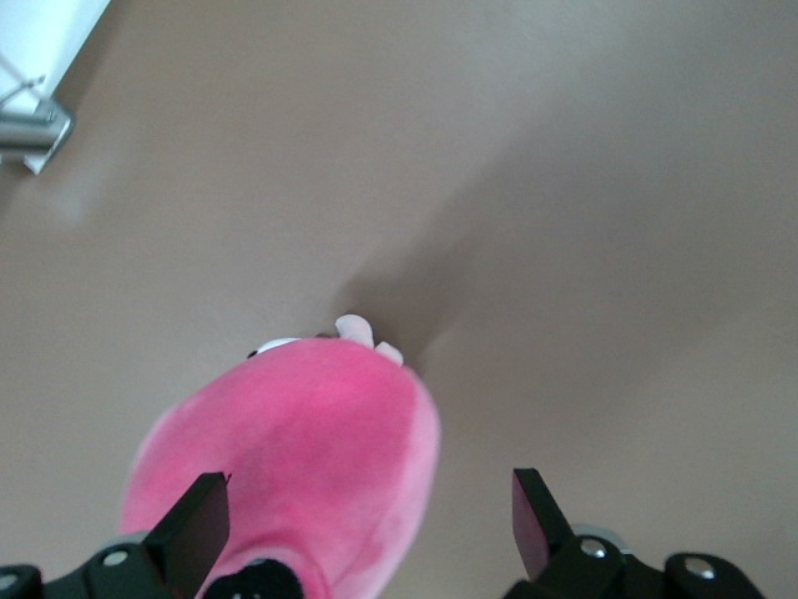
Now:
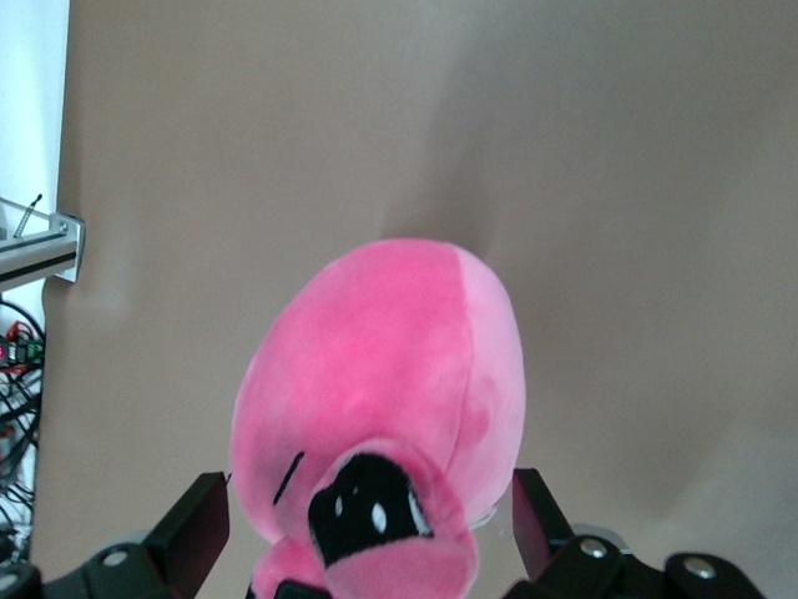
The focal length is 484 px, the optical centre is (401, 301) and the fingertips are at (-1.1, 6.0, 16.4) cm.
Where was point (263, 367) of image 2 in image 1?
[207, 417]
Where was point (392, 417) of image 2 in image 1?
[308, 527]
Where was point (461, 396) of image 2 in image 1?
[371, 527]
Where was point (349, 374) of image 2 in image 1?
[286, 472]
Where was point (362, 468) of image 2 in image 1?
[269, 574]
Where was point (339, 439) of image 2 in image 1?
[256, 529]
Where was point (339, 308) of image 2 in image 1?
[301, 401]
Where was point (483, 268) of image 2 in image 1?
[431, 414]
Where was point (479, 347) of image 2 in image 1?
[402, 488]
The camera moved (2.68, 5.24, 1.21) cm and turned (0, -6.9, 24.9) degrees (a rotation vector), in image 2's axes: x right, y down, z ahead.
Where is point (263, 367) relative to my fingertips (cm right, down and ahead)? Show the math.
Same point in image 1: (207, 417)
Lens distortion: small
With the camera's turn undone = (207, 417) rotated by (0, 6.9, -24.9) degrees = (334, 470)
Shift in y = 470 - 367 = 103 px
Pixels from centre = 470 - 301 = 169 px
Depth = (focal length * move down - pixels from centre * move ahead) / shift = (484 * 5.24 - 169 * 1.21) / 103 = (2536.16 - 204.49) / 103 = 2331.67 / 103 = 22.6 cm
Right of the camera = (x - centre x) * depth / focal length = (263 - 401) * 22.6 / 484 = -6.4 cm
Down from the camera = (y - centre y) * depth / focal length = (367 - 301) * 22.6 / 484 = 3.1 cm
Offset = (right, down, depth) - fingertips = (-6.4, 3.1, 22.6) - (-1.1, 6.0, 16.4) = (-5.3, -2.9, 6.2) cm
Would closing now pinch that exact spot? no
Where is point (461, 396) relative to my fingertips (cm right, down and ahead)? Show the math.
Same point in image 1: (371, 527)
Lens distortion: small
With the camera's turn undone = (371, 527) rotated by (0, 6.9, -24.9) degrees = (527, 509)
Shift in y = 509 - 396 = 113 px
Pixels from centre = 509 - 301 = 208 px
Depth = (focal length * move down - pixels from centre * move ahead) / shift = (484 * 5.24 - 208 * 1.21) / 113 = (2536.16 - 251.68) / 113 = 2284.48 / 113 = 20.2 cm
Right of the camera = (x - centre x) * depth / focal length = (461 - 401) * 20.2 / 484 = 2.5 cm
Down from the camera = (y - centre y) * depth / focal length = (396 - 301) * 20.2 / 484 = 4.0 cm
Offset = (right, down, depth) - fingertips = (2.5, 4.0, 20.2) - (-1.1, 6.0, 16.4) = (3.6, -2.0, 3.8) cm
Would closing now pinch that exact spot? no
